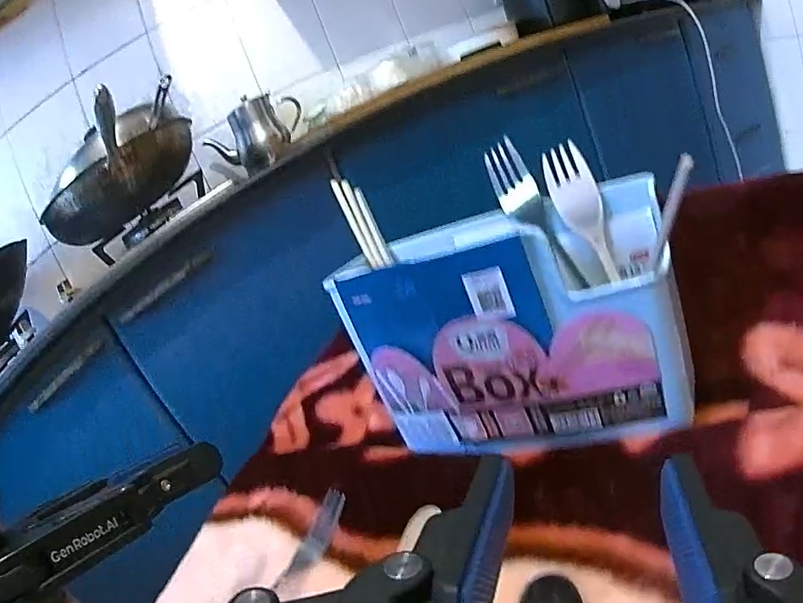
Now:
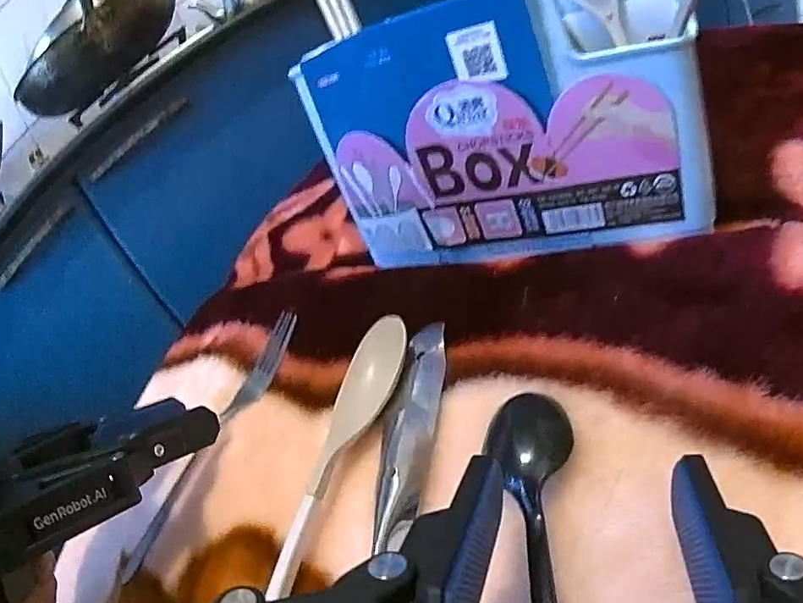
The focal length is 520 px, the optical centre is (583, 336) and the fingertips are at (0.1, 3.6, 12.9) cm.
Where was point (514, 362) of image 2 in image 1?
[534, 547]
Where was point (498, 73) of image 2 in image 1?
[507, 310]
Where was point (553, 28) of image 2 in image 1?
[550, 271]
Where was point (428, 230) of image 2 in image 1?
[455, 428]
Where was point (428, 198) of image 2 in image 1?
[454, 404]
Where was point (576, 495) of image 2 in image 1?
out of view
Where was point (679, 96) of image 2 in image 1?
[656, 325]
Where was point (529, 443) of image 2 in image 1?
out of view
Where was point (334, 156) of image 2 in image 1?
[369, 360]
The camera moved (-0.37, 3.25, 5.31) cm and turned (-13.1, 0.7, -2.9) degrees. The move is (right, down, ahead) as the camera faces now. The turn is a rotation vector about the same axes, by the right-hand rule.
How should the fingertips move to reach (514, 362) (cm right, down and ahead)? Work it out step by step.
Same point in image 1: (534, 547)
Lens distortion: too large to triangulate
Estimated depth ≈ 18.7 cm
Right of the camera = (x − centre x) × depth ÷ focal length = (514 − 583) × 18.7 ÷ 520 = -2.5 cm
Down from the camera = (y − centre y) × depth ÷ focal length = (362 − 336) × 18.7 ÷ 520 = 0.9 cm
Offset = (right, down, depth) − fingertips = (-2.5, 0.9, 18.7) − (0.1, 3.6, 12.9) = (-2.6, -2.7, 5.8) cm
Between the fingers? no
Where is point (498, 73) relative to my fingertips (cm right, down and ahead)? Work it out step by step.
Same point in image 1: (507, 310)
Lens distortion: too large to triangulate
Estimated depth ≈ 17.9 cm
Right of the camera ≈ -3.2 cm
Down from the camera ≈ -10.1 cm
Offset = (right, down, depth) − fingertips = (-3.2, -10.1, 17.9) − (0.1, 3.6, 12.9) = (-3.3, -13.7, 5.0) cm
Between the fingers? no
